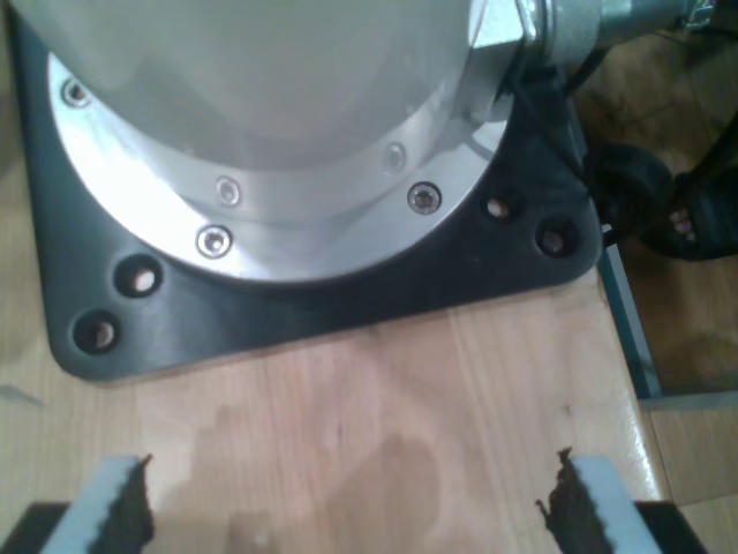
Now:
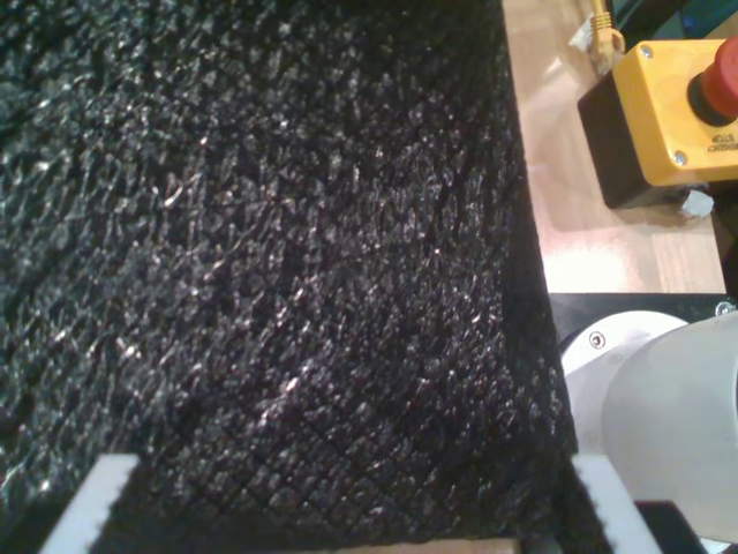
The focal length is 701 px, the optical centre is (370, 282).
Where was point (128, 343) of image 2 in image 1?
out of view
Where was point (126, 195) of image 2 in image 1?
out of view
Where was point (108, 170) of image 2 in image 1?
out of view
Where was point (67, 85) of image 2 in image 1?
out of view
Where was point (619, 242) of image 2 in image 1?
out of view
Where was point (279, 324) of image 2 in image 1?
out of view
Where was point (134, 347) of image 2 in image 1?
out of view
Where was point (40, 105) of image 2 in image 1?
out of view
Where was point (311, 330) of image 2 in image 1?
out of view
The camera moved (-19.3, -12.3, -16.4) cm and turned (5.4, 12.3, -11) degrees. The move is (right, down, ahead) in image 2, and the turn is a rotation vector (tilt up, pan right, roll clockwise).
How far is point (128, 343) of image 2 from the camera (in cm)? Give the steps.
Match in image 1: out of view, so can't triangulate
Depth: about 21.2 cm
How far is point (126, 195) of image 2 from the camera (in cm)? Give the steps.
Match in image 1: out of view, so can't triangulate
Depth: about 22.7 cm
